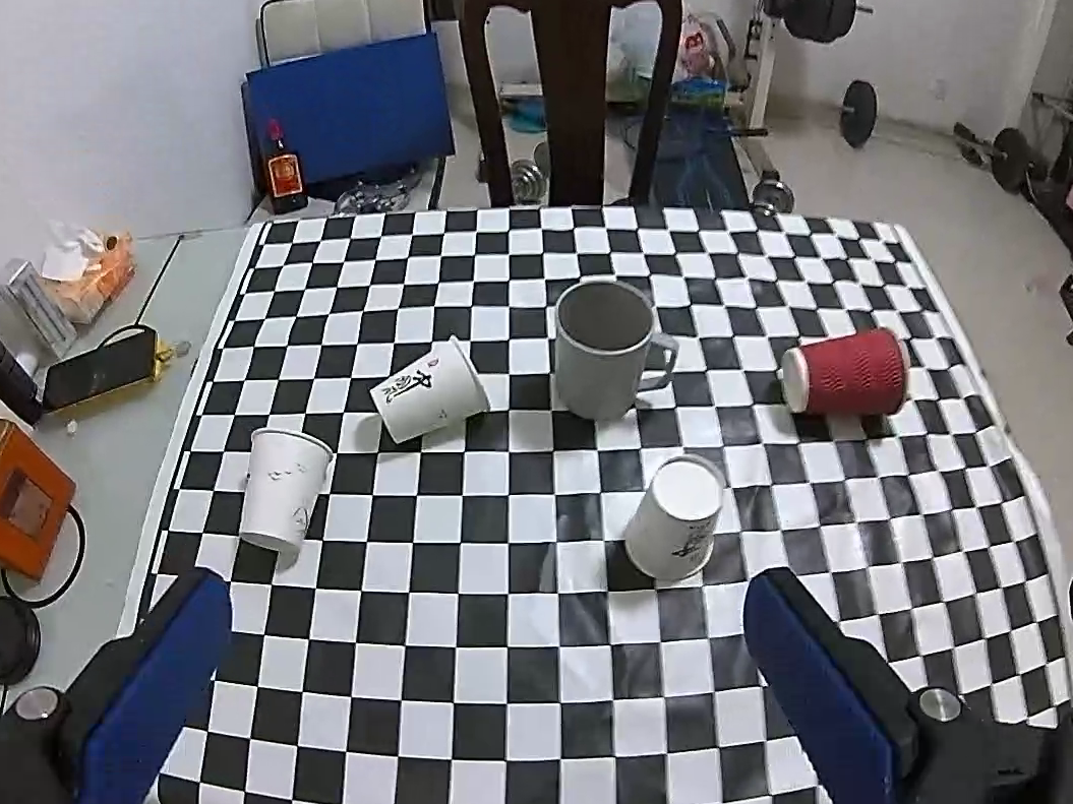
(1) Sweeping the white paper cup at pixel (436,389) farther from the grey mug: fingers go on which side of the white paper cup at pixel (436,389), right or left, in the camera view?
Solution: right
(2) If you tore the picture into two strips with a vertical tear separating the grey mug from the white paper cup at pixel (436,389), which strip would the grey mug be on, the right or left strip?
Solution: right
